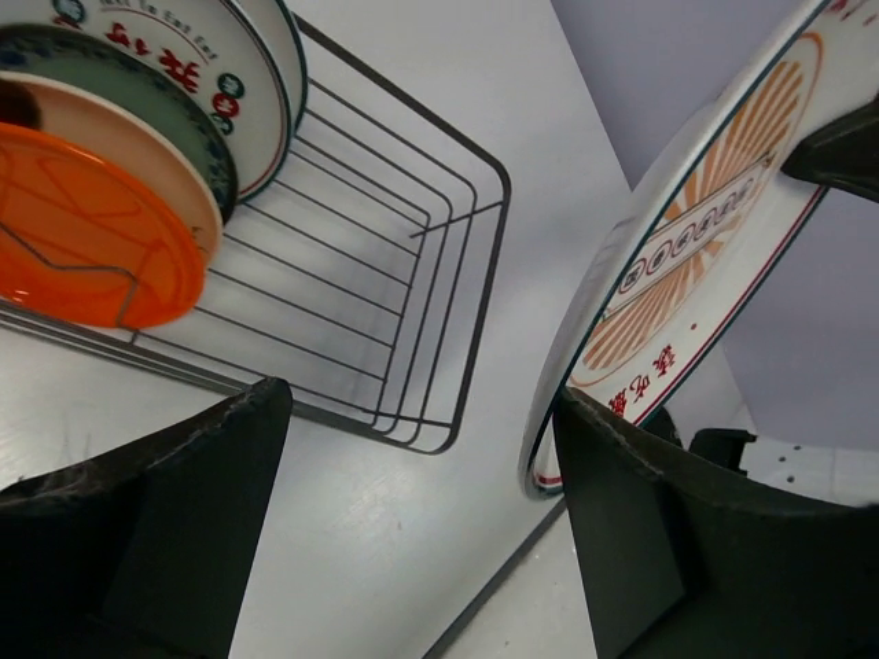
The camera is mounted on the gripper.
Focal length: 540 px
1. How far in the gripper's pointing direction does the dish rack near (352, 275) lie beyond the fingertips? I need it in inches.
10.3 inches
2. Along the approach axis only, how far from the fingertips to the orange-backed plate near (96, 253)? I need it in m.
0.138 meters
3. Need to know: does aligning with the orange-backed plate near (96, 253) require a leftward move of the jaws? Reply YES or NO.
YES
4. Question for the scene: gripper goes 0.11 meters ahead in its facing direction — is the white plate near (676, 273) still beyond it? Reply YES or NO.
NO
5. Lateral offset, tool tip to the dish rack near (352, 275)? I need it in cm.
7.4 centimeters to the left
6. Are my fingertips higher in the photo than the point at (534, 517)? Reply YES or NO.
YES
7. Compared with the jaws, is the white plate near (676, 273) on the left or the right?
Right
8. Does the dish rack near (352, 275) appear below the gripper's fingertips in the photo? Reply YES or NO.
NO
